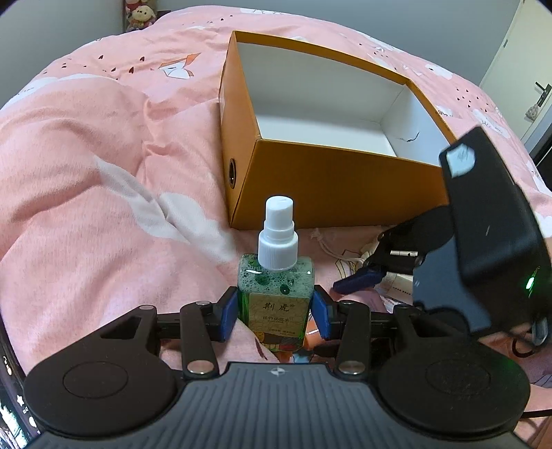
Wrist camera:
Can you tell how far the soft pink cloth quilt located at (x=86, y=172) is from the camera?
13.3 cm, roughly.
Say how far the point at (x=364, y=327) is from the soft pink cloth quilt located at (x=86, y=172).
18.1 cm or so.
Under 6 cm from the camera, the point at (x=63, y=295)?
no
